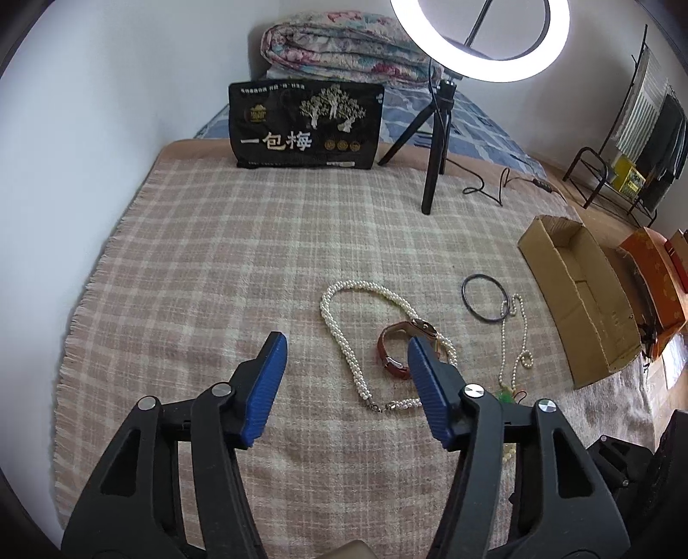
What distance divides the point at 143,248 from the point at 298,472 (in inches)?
12.47

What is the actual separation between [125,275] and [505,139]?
1098 mm

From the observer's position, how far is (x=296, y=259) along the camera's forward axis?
29.6 centimetres

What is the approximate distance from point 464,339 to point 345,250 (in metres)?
0.17

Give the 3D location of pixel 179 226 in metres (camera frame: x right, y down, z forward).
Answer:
(-0.223, -0.060, 0.305)

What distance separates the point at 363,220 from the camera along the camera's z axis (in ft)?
1.14

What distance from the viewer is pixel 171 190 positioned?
347mm

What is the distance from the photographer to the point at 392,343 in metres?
0.25

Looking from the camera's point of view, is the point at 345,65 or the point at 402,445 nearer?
the point at 402,445

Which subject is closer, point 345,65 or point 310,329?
point 310,329

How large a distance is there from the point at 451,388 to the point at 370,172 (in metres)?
0.40

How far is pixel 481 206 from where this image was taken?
0.41 metres

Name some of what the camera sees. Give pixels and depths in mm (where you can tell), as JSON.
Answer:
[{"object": "black bangle", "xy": [483, 296]}, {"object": "checked blanket", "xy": [215, 258], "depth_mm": 281}, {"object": "red-brown leather watch", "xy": [389, 350], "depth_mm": 244}, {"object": "orange box", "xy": [653, 275]}, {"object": "twisted pearl necklace", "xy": [335, 327]}, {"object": "black snack bag", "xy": [305, 124], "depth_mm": 357}]

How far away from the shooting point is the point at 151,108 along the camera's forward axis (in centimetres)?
31.6

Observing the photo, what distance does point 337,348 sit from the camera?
241mm

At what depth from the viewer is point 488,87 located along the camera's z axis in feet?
3.88

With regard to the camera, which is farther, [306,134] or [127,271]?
[306,134]

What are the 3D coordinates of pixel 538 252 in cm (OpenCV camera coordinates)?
(28.1, -2.7, 31.0)
